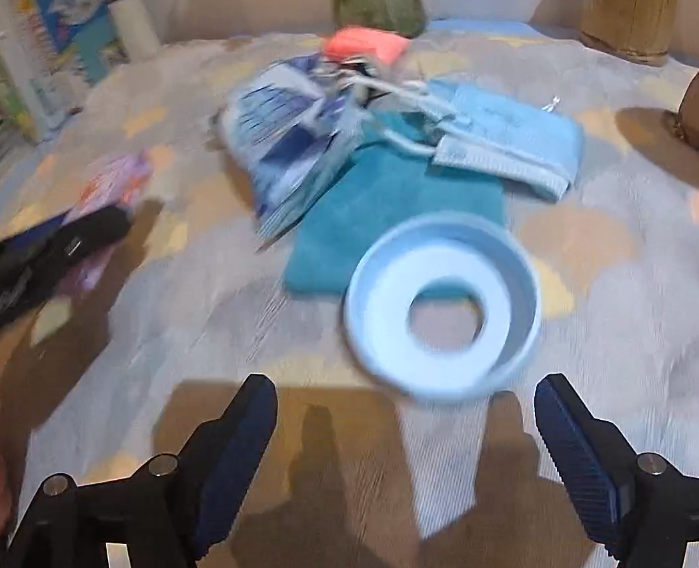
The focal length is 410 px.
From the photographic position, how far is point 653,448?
0.349 ft

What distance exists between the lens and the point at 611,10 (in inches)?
9.33

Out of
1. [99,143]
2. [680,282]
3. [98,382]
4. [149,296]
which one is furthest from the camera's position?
[99,143]

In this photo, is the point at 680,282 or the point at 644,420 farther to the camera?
the point at 680,282

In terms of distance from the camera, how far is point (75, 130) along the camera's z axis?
0.359m

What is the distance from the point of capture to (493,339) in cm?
14.5

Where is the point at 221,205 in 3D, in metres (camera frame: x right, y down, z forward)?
(-0.075, -0.044, 0.226)

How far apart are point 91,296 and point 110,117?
10.21 inches

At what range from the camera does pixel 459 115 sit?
196 millimetres

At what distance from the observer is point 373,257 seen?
0.162 m

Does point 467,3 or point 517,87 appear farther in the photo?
point 467,3

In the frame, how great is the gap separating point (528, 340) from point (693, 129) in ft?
0.643

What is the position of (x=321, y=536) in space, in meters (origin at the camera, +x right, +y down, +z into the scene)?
(-0.012, 0.085, 0.119)

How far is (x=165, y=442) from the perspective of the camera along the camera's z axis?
149mm

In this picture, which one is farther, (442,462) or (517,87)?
(517,87)

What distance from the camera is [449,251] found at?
16.2 cm

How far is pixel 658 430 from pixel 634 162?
0.504ft

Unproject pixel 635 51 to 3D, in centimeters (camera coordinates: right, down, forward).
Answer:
(24.3, -20.5, 25.0)

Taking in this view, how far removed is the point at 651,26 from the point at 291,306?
36.1 centimetres

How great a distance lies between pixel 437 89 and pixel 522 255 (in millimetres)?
121

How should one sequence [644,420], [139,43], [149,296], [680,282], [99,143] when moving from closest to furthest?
[644,420] → [680,282] → [149,296] → [99,143] → [139,43]

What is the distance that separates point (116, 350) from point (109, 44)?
1.697ft

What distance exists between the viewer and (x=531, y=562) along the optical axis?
0.099 metres
